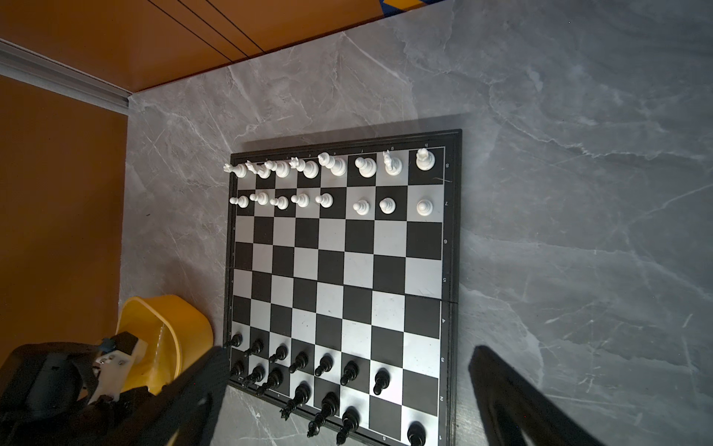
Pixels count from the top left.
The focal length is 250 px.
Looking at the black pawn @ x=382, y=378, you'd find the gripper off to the left in this shot.
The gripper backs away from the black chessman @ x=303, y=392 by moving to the right.
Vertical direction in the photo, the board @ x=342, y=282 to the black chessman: down.
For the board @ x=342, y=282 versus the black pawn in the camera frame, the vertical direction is up.
